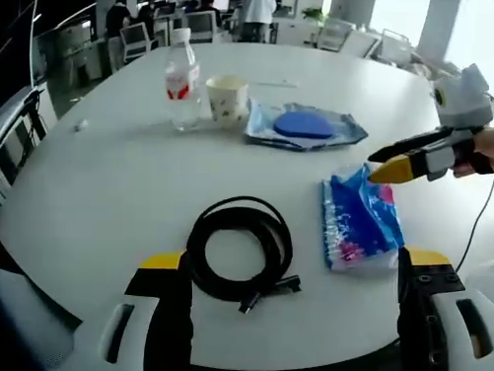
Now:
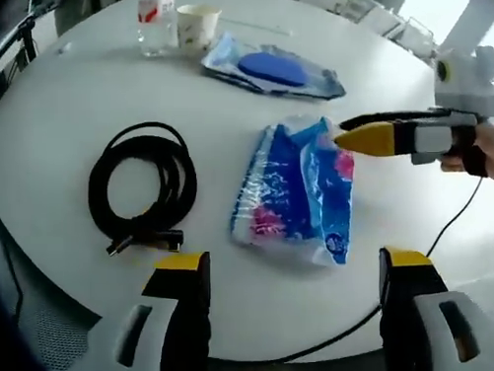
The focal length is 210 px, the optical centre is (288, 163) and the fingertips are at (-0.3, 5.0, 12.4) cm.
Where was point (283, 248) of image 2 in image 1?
[368, 265]
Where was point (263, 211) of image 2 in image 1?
[345, 244]
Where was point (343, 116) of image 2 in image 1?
[370, 153]
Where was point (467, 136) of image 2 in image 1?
[468, 148]
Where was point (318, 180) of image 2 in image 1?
[376, 209]
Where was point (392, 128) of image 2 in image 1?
[408, 159]
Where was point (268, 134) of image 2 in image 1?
[326, 186]
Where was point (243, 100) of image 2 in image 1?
[291, 160]
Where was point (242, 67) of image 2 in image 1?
[279, 130]
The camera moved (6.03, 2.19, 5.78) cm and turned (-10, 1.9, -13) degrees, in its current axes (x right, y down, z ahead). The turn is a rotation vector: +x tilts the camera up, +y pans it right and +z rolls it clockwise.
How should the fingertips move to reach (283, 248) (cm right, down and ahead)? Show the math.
Match in image 1: (368, 265)
Lens distortion: too large to triangulate
Depth by eye ~ 15.2 cm
Right of the camera ~ -0.4 cm
Down from the camera ~ 6.5 cm
Offset = (right, down, depth) - fingertips = (-0.4, 6.5, 15.2) - (-0.3, 5.0, 12.4) = (-0.1, 1.5, 2.8) cm
If I closed now, would that point be between the fingertips? no
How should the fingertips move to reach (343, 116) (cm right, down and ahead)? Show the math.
Match in image 1: (370, 153)
Lens distortion: too large to triangulate
Depth by eye ~ 29.9 cm
Right of the camera ~ 8.2 cm
Down from the camera ~ -6.9 cm
Offset = (right, down, depth) - fingertips = (8.2, -6.9, 29.9) - (-0.3, 5.0, 12.4) = (8.5, -11.9, 17.5) cm
If I closed now, would that point be between the fingertips? no
